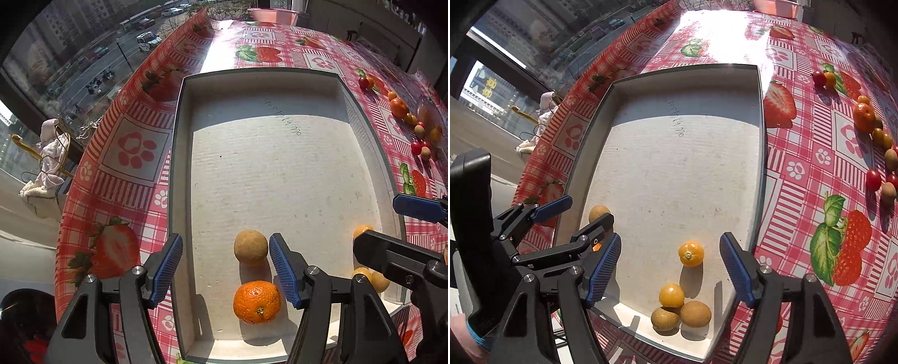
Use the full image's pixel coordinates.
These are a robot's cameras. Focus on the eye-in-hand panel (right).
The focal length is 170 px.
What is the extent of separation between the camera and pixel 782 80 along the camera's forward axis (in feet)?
0.509

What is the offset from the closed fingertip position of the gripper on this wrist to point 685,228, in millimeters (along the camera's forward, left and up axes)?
(25, -13, 3)

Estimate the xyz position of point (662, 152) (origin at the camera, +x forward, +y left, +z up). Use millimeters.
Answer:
(184, 8, 43)

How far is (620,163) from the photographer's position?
0.204 metres

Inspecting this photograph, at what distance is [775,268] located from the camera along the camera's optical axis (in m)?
0.117

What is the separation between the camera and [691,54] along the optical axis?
22.7 centimetres

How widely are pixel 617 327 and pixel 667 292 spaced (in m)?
0.062

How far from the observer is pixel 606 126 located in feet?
0.737

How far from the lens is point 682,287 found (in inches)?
5.54

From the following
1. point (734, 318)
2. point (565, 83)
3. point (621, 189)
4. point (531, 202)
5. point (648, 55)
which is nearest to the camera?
point (734, 318)

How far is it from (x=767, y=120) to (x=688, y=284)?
18.5 centimetres

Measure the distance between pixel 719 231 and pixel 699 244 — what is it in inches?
0.88

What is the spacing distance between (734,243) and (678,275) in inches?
2.94

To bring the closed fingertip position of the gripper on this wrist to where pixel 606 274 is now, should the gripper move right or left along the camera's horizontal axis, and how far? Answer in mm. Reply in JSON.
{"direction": "left", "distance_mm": 36}

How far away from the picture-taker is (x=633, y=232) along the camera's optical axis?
173mm

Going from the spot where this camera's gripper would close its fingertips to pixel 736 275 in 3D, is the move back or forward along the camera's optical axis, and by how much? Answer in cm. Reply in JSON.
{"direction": "back", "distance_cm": 4.8}

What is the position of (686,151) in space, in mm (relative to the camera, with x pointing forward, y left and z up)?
(174, -17, 41)

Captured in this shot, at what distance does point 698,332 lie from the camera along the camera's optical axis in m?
0.122

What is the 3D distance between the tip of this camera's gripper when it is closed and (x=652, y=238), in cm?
4.0

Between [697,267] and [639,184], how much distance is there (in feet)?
0.340

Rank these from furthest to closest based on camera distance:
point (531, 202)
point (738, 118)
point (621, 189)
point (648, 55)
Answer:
point (648, 55) → point (531, 202) → point (621, 189) → point (738, 118)

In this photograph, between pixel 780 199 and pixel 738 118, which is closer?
pixel 780 199

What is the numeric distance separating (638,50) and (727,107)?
0.832 ft

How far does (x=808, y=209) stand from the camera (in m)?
0.118

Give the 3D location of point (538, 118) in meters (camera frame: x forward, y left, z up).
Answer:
(0.595, 0.631, 0.353)

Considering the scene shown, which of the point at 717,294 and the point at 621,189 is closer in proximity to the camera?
the point at 717,294
